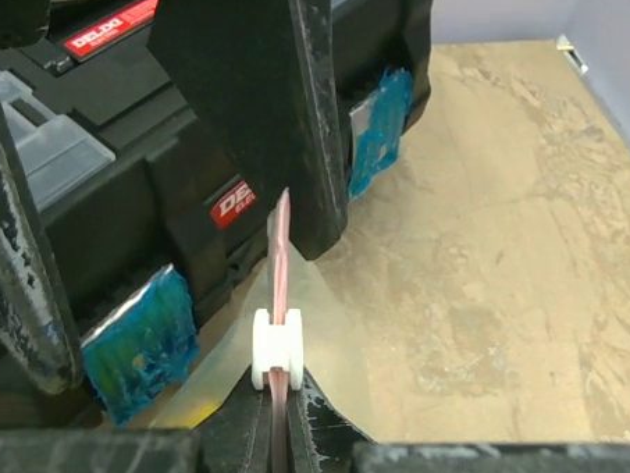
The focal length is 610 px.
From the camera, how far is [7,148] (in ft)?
0.276

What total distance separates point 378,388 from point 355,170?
158 millimetres

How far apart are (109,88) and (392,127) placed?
0.216 metres

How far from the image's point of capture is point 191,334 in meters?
0.345

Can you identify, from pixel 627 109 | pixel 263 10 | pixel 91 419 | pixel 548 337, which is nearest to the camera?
pixel 263 10

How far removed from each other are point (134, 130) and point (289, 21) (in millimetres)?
180

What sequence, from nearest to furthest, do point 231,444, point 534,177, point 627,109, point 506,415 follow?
point 231,444 < point 506,415 < point 534,177 < point 627,109

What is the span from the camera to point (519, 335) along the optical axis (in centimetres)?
48.0

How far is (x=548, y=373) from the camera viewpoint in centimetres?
46.4

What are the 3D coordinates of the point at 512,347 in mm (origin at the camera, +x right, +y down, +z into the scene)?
(152, 85, 474)

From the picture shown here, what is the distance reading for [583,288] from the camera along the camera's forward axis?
0.514 m

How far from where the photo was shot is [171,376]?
346 millimetres

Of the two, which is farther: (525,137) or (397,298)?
(525,137)

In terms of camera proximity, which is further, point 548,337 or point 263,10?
point 548,337

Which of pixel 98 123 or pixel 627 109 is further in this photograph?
pixel 627 109

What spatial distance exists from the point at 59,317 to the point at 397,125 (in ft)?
1.223

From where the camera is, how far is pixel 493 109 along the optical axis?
63.3cm

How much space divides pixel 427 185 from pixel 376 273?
4.41 inches

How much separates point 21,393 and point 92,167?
0.103 m

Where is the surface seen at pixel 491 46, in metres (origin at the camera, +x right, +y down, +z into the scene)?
(0.202, -0.218, 0.697)

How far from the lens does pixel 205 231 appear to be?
0.313m

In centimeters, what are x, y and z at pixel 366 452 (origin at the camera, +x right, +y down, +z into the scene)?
(0.3, 1.2, 3.4)

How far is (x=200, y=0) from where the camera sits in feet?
0.439
